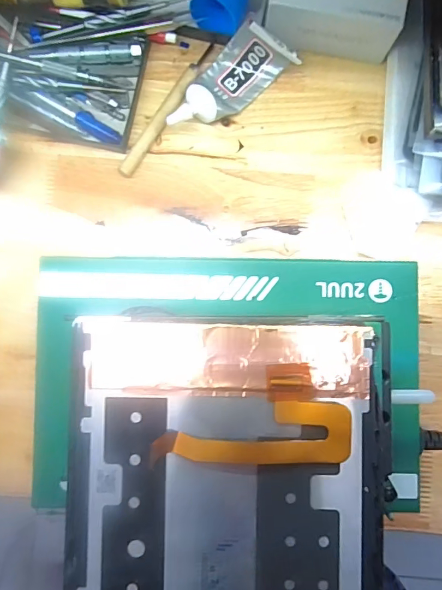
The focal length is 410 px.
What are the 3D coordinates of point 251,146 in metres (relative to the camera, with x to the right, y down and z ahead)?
(0.025, -0.123, 0.334)

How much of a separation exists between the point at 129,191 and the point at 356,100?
20.3 centimetres

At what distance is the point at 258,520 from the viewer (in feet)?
0.632

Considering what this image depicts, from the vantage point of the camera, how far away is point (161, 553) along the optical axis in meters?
0.192

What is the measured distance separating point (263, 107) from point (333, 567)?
1.044 ft

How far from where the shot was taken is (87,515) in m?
0.192

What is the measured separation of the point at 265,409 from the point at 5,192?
0.276 metres

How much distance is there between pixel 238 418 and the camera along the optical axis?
194 millimetres

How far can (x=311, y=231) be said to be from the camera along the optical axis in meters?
0.330

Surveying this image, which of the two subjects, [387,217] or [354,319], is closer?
[354,319]

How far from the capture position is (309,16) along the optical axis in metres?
0.300

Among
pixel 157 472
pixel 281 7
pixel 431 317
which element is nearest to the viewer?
pixel 157 472

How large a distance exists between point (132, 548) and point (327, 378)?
0.399ft

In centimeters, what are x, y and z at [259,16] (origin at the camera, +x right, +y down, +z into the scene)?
(3.0, -21.6, 31.5)

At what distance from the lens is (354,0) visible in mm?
291

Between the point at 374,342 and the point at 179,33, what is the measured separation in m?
0.288

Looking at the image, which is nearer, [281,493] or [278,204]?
[281,493]

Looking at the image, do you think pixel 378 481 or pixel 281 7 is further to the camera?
pixel 281 7

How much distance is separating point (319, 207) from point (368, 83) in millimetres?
112

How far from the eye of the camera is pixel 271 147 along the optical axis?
33.4 centimetres

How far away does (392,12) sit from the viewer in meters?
0.289

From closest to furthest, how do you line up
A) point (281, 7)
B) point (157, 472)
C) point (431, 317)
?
point (157, 472)
point (281, 7)
point (431, 317)

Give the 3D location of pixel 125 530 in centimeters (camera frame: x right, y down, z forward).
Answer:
(-4.5, 11.1, 19.2)
